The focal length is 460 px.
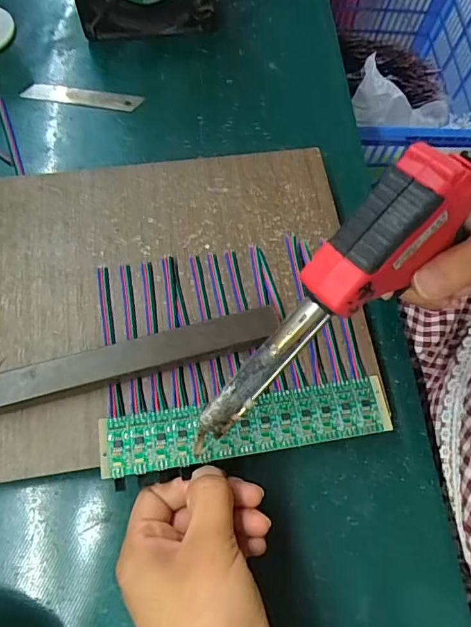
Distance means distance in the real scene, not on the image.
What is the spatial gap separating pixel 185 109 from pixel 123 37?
101 mm

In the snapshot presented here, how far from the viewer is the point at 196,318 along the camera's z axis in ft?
0.946

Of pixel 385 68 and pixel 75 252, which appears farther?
pixel 385 68

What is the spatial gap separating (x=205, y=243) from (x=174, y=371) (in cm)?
8.9

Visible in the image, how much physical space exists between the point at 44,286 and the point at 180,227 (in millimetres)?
95

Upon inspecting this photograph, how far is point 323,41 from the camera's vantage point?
0.424 meters

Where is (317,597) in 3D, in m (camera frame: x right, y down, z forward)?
(0.047, 0.161, 0.262)

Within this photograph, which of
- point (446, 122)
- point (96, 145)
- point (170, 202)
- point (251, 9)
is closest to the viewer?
point (170, 202)

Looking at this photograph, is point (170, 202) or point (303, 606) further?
point (170, 202)

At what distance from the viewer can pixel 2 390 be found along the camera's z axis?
25.2 cm

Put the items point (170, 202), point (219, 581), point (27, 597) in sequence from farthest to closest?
point (170, 202)
point (27, 597)
point (219, 581)

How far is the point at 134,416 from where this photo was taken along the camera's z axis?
0.265 m

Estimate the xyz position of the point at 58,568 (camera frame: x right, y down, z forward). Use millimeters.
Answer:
(-102, 146, 264)

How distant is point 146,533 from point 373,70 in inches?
38.13

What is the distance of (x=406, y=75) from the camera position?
1.194 metres

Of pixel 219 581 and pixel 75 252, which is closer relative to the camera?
pixel 219 581

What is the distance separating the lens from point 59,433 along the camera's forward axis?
0.857 feet

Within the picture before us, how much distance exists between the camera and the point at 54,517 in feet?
0.898

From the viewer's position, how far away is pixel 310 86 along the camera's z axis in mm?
402

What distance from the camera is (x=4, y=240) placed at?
0.302 meters

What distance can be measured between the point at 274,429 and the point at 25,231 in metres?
0.205

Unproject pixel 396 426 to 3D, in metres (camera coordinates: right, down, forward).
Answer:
(0.104, 0.073, 0.297)

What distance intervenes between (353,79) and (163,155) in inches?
37.87
